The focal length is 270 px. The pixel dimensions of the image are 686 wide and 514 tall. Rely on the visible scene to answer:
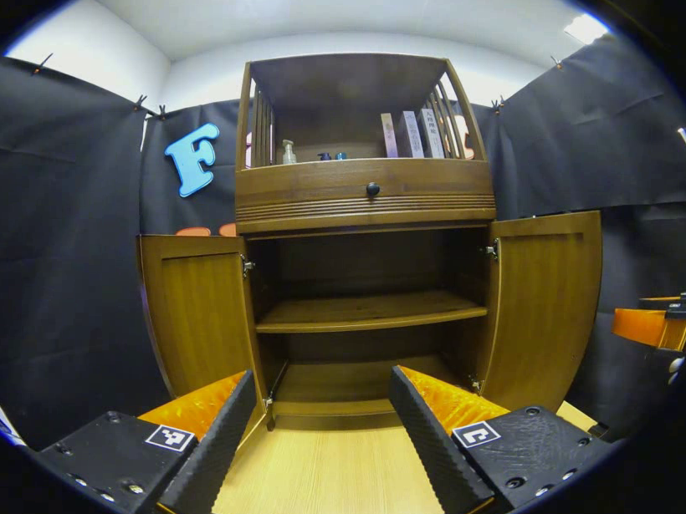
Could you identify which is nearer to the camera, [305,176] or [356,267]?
[305,176]

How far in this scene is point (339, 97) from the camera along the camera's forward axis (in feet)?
2.341

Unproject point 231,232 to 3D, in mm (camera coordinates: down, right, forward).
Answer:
(-104, -418, 938)

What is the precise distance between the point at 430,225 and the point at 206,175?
867mm

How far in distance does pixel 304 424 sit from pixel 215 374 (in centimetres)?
35.9

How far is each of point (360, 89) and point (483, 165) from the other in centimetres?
47.2

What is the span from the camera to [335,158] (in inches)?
33.03

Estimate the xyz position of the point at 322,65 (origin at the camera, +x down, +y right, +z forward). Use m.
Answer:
(-0.588, -0.045, 0.547)

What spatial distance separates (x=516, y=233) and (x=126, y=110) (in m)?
1.389

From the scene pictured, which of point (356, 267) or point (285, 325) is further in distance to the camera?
point (356, 267)

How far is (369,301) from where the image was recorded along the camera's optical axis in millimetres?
730

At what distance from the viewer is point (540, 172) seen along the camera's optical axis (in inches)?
34.67

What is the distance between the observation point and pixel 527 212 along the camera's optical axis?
1011 mm

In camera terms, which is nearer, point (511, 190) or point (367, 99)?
point (367, 99)

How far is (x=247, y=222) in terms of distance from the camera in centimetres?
49.3

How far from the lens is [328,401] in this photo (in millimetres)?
627

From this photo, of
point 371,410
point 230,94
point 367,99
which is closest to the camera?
point 371,410

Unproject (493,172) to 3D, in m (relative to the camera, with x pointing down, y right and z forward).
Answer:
(-0.444, 0.710, 1.058)

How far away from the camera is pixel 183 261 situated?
0.322 meters

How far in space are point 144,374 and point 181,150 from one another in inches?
40.82

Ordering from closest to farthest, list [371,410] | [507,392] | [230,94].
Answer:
[507,392]
[371,410]
[230,94]

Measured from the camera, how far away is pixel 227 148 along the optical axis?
0.916 metres

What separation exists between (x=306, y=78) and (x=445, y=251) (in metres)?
0.740
